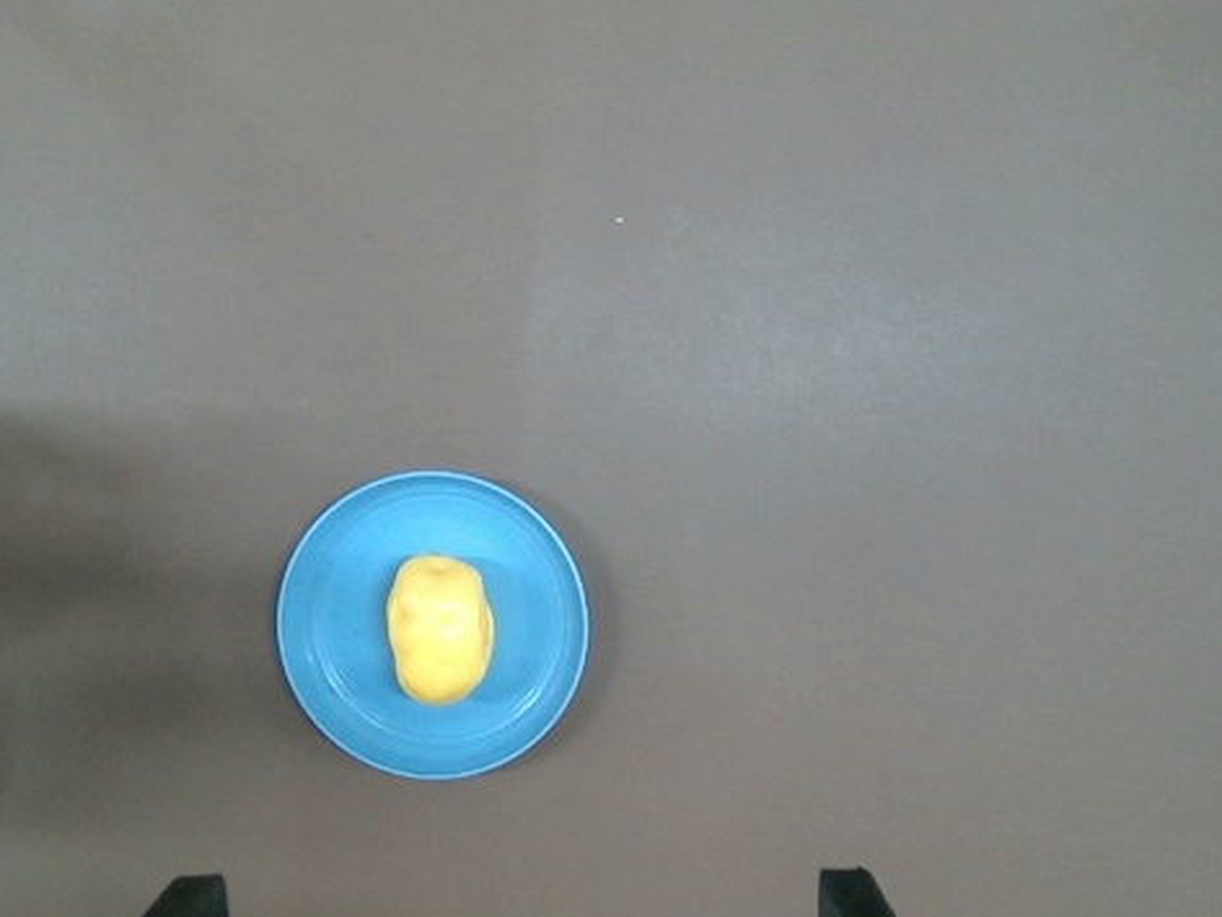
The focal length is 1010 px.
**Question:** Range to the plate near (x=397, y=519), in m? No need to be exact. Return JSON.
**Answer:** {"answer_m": 0.65}

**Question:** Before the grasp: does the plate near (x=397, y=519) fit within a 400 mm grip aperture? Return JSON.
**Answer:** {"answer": true}

